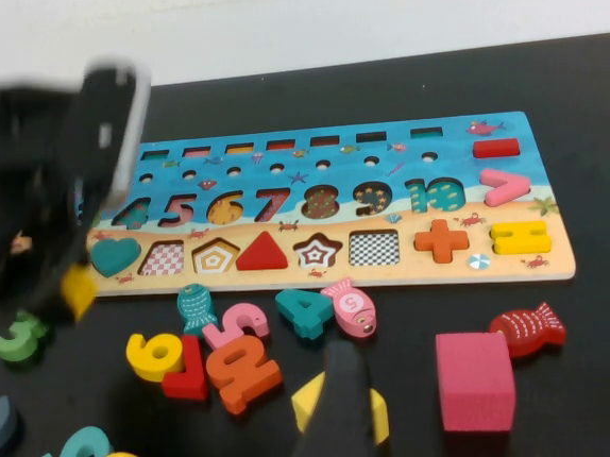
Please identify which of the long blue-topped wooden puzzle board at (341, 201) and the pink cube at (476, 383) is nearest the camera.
pink cube
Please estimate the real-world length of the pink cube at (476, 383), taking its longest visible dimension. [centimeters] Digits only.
4.5
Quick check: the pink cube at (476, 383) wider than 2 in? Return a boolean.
False
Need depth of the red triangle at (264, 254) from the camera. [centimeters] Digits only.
40.5
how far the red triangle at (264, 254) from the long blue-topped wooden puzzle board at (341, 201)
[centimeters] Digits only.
6.6
